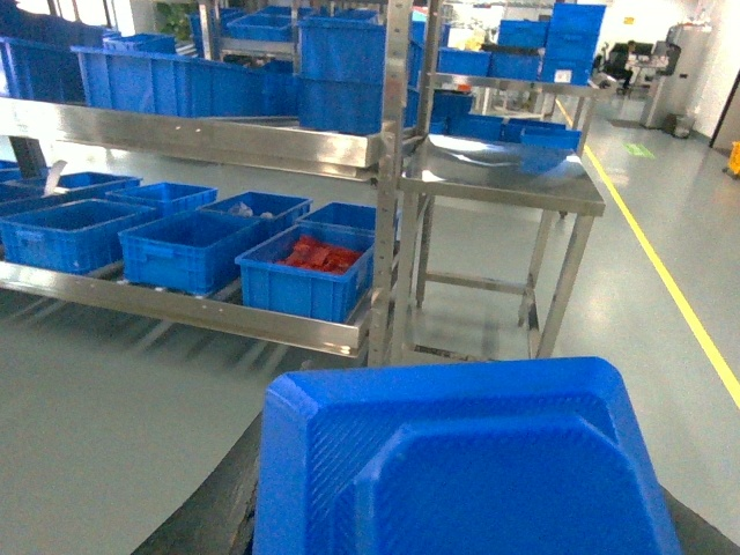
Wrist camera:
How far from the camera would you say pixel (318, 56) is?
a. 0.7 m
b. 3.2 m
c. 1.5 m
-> c
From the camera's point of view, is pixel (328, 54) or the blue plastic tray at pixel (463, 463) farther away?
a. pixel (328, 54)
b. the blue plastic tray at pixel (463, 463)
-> a
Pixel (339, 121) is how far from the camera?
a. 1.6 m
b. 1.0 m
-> a
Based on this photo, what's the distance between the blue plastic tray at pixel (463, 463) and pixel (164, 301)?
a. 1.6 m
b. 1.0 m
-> a
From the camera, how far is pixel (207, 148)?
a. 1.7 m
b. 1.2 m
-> b
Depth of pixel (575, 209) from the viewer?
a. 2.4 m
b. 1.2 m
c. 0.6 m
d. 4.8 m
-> b
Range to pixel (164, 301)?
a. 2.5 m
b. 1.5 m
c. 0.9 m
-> b
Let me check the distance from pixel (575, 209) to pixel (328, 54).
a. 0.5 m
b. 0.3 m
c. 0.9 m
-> c
